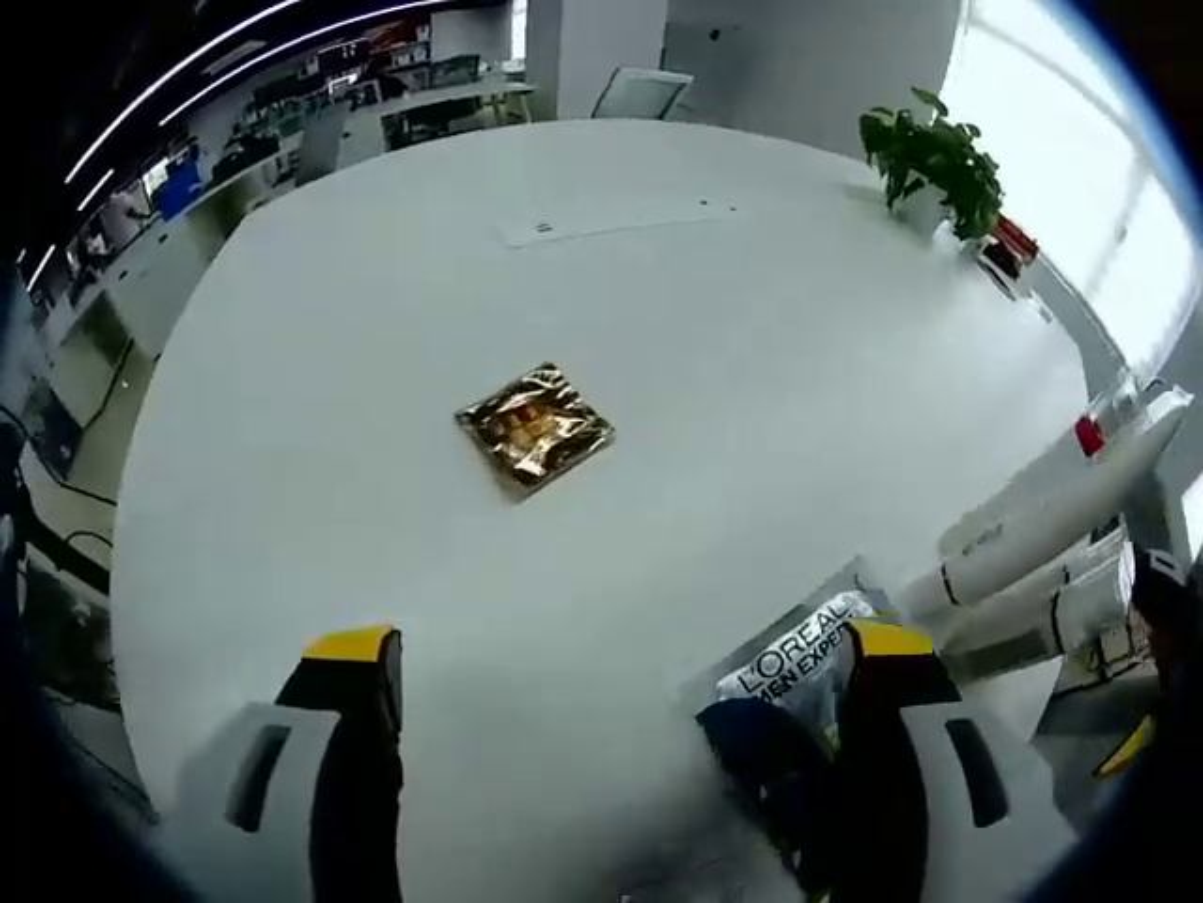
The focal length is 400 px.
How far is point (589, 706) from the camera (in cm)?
13.4
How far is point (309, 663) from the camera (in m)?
0.065
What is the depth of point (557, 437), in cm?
20.1
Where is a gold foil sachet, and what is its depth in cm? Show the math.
Position in the image: (536, 427)
Endpoints: (489, 456), (581, 397)
Apparent size = √((581 − 489)² + (456 − 397)²) = 109 px
Actual size ≈ 5.9 cm
Depth = focal length × actual size / apparent size = 400 × 5.9 / 109 = 21.7 cm
